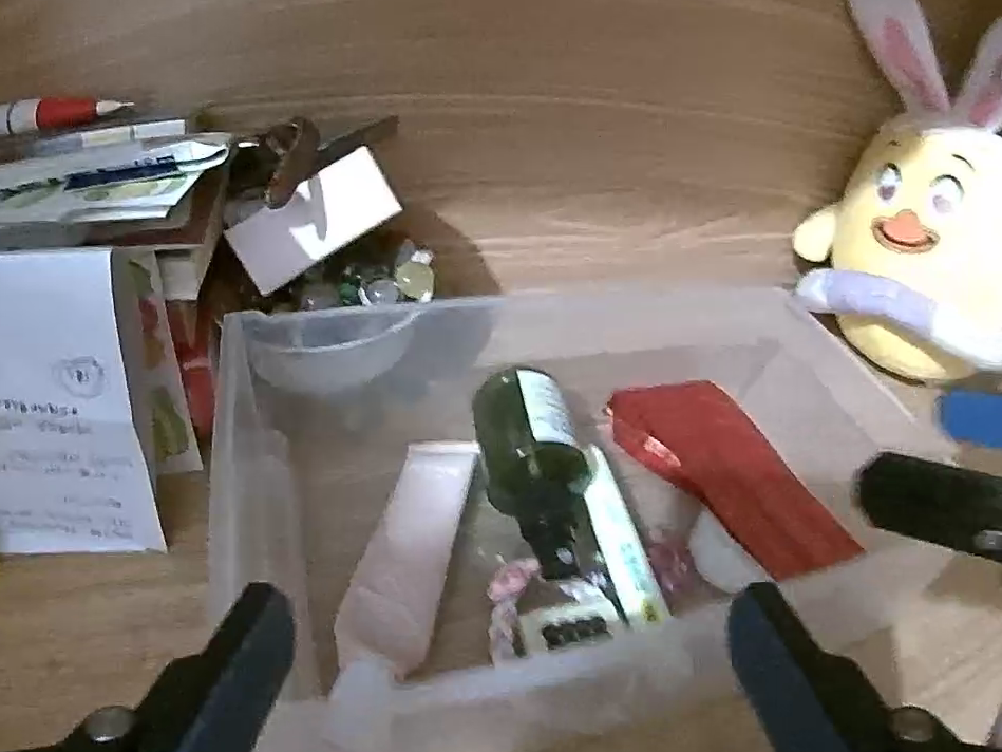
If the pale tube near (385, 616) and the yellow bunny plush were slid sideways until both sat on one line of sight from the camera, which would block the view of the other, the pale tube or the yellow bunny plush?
The pale tube
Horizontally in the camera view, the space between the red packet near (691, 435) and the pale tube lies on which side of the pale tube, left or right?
Right
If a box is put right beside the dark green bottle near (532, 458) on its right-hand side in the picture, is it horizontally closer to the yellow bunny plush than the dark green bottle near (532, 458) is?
Yes
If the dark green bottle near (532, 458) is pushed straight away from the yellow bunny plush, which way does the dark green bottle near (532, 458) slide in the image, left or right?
Left
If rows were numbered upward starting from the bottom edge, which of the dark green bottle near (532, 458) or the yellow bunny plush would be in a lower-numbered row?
The dark green bottle
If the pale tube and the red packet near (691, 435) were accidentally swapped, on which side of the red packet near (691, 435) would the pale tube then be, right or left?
Right
